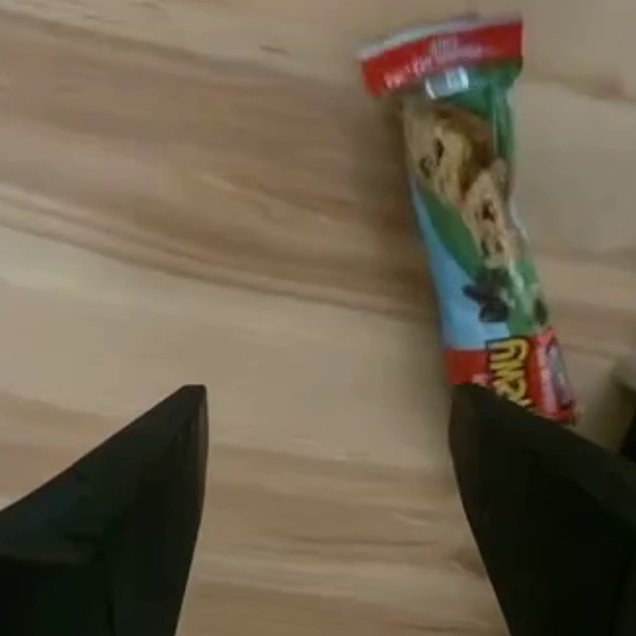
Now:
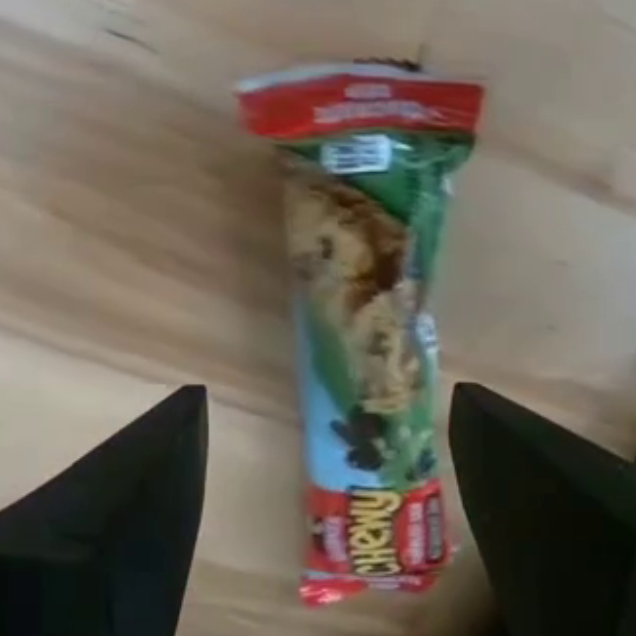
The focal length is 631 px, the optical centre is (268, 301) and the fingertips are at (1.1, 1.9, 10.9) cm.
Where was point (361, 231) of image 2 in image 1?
[460, 130]
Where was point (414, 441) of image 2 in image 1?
[528, 292]
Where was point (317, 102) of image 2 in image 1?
[414, 54]
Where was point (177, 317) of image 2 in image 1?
[329, 245]
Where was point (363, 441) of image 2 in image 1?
[490, 296]
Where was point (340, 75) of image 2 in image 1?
[423, 36]
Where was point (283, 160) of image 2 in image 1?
[398, 99]
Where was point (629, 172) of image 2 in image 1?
[631, 77]
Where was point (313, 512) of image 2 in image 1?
[459, 378]
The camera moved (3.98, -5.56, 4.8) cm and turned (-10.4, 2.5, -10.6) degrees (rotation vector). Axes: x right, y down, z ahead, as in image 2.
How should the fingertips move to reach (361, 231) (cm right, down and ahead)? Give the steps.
Same point in image 1: (460, 130)
Lens distortion: small
Corrected for the turn = (460, 130) rotated by (10.4, -2.5, 10.6) degrees = (482, 42)
Disparity in y = 42 - 231 = -189 px
Pixels from centre = 42 - 301 = -259 px
Depth = (focal length * move down - pixels from centre * move ahead) / disparity = (631 * (-5.56) - (-259) * 4.8) / (-189) = (-3508.36 - (-1243.2)) / (-189) = -2265.16 / (-189) = 12.0 cm
Right of the camera = (x - centre x) * depth / focal length = (361 - 268) * 12.0 / 631 = 1.8 cm
Down from the camera = (y - centre y) * depth / focal length = (231 - 301) * 12.0 / 631 = -1.3 cm
Offset = (right, down, depth) - fingertips = (1.8, -1.3, 12.0) - (1.1, 1.9, 10.9) = (0.7, -3.2, 1.1) cm
Would closing now pinch that exact spot? no
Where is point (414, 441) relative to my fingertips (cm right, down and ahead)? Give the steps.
Same point in image 1: (528, 292)
Lens distortion: small
Corrected for the turn = (528, 292) rotated by (10.4, -2.5, 10.6) degrees = (507, 223)
Disparity in y = 223 - 441 = -218 px
Pixels from centre = 223 - 301 = -78 px
Depth = (focal length * move down - pixels from centre * move ahead) / disparity = (631 * (-5.56) - (-78) * 4.8) / (-218) = (-3508.36 - (-374.4)) / (-218) = -3133.96 / (-218) = 14.4 cm
Right of the camera = (x - centre x) * depth / focal length = (414 - 268) * 14.4 / 631 = 3.3 cm
Down from the camera = (y - centre y) * depth / focal length = (441 - 301) * 14.4 / 631 = 3.2 cm
Offset = (right, down, depth) - fingertips = (3.3, 3.2, 14.4) - (1.1, 1.9, 10.9) = (2.2, 1.3, 3.5) cm
Would closing now pinch that exact spot? no
